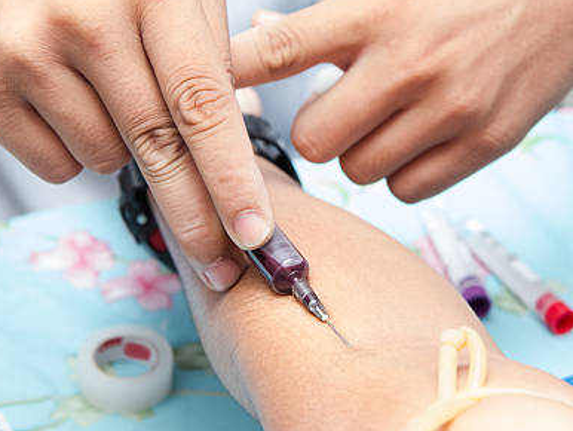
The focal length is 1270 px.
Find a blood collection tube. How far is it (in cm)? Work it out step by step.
Pixel: (520, 280)
Edges: (466, 226), (570, 330)
Span in pixels = √((570 - 466)² + (330 - 226)²) = 147 px
True span ≈ 7.6 cm
Depth = focal length × true span / span in pixels = 1270 × 7.6 / 147 = 65.7 cm
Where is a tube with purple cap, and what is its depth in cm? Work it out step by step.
Pixel: (457, 262)
Edges: (426, 207), (487, 314)
Span in pixels = √((487 - 426)² + (314 - 207)²) = 123 px
True span ≈ 6.5 cm
Depth = focal length × true span / span in pixels = 1270 × 6.5 / 123 = 67.1 cm
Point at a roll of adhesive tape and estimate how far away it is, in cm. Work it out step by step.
Pixel: (125, 385)
Edges: (77, 373), (171, 364)
Span in pixels = √((171 - 77)² + (373 - 364)²) = 94 px
True span ≈ 4.4 cm
Depth = focal length × true span / span in pixels = 1270 × 4.4 / 94 = 59.4 cm
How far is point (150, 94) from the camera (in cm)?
51.7
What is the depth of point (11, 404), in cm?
60.3
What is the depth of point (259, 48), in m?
0.553
